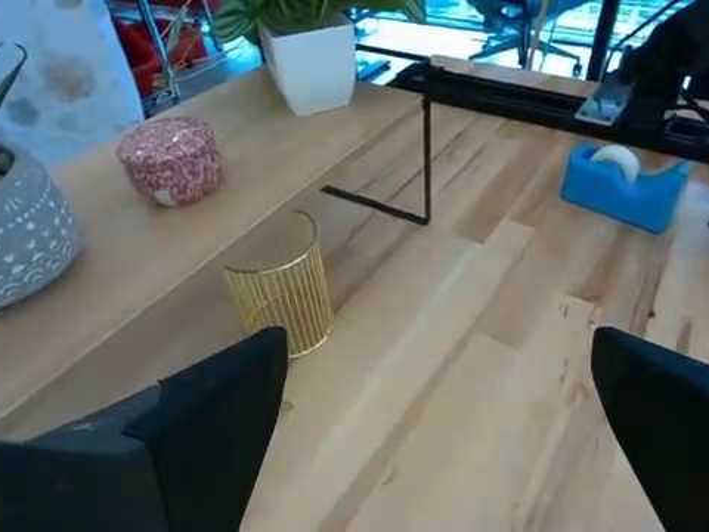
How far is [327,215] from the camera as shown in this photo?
0.566 meters

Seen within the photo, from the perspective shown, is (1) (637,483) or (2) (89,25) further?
(2) (89,25)

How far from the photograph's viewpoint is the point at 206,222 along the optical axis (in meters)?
0.321

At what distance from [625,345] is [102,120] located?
141.0cm

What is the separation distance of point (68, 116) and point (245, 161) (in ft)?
3.557

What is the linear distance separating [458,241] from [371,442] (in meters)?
0.244

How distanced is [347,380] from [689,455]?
336 millimetres

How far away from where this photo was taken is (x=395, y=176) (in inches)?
24.32

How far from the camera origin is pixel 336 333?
434 millimetres

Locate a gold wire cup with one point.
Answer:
[279, 290]

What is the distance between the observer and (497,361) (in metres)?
0.394

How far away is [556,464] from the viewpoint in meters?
0.325

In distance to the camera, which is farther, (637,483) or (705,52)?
(705,52)

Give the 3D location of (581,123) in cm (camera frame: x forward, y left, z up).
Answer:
(64.2, -31.4, 19.7)

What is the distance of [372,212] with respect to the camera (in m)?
0.564

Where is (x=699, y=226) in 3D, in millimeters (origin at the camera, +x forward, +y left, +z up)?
(494, -376, 43)

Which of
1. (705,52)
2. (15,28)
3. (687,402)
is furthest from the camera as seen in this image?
(15,28)

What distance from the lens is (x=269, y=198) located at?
1.100 feet
